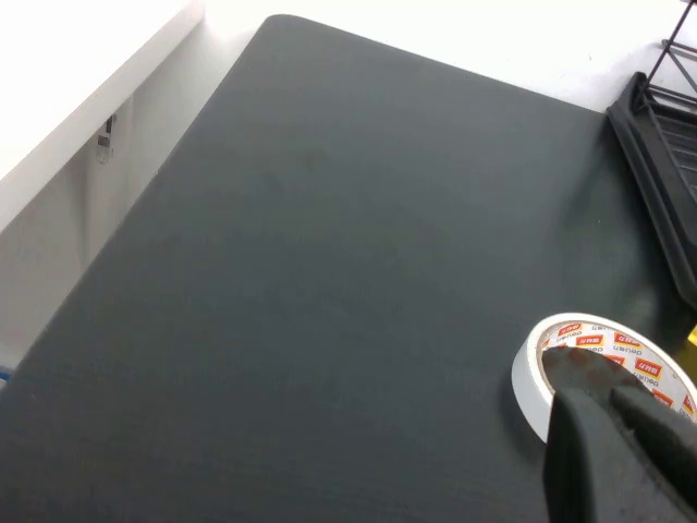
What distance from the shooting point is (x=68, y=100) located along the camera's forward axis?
475mm

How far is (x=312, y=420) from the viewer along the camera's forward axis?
28.8 cm

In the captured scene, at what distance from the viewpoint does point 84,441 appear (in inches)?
10.03

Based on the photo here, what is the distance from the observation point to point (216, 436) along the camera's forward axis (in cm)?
27.0

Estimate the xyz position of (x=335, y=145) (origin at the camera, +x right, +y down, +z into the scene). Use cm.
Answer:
(-0.6, -9.1, 47.5)

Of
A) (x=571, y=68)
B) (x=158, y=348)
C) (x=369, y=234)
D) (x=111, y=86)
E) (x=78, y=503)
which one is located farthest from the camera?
(x=571, y=68)

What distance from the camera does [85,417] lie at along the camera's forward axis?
10.36 inches

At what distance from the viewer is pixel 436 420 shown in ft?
1.002

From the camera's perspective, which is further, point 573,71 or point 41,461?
point 573,71

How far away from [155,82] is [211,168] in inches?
10.93

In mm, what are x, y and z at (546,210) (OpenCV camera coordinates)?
(146, -44, 478)

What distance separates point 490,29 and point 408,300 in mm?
382

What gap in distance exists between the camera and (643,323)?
0.402 metres

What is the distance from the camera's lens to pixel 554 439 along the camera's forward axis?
0.110 metres

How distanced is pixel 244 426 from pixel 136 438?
4.3cm

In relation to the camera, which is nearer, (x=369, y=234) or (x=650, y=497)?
(x=650, y=497)

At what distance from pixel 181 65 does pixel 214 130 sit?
0.720ft
